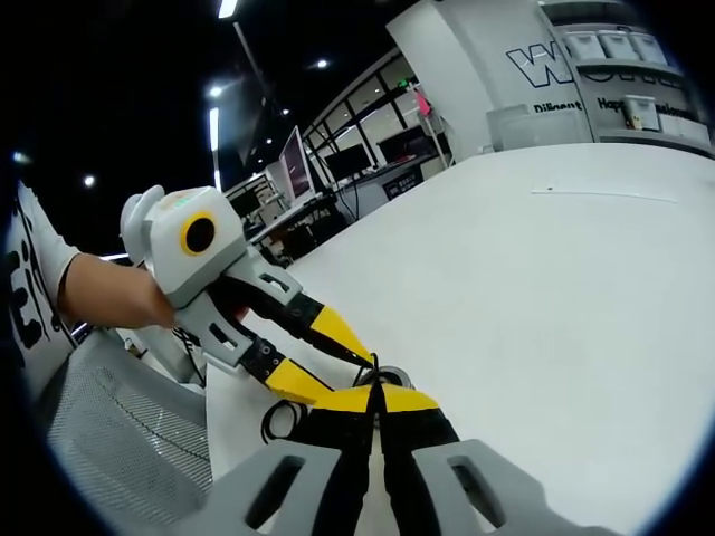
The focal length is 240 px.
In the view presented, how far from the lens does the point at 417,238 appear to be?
0.356 meters

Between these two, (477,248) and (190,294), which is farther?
(477,248)

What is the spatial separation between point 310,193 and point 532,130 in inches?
39.71

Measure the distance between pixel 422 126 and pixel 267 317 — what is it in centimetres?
266.4

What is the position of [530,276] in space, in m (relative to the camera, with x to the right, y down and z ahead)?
(0.141, 0.002, 0.171)

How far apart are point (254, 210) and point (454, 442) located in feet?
12.090

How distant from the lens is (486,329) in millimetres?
152

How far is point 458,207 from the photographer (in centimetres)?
39.9

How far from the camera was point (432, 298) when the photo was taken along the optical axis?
214 millimetres

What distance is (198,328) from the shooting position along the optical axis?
0.125 meters

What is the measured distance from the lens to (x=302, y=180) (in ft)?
2.374

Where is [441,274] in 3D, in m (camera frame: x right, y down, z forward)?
(0.078, 0.000, 0.242)

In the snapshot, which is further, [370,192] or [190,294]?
[370,192]

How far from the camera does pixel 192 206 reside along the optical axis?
0.110m

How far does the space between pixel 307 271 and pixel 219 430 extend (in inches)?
13.10

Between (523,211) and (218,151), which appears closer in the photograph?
(523,211)

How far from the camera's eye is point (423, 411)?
0.078 m
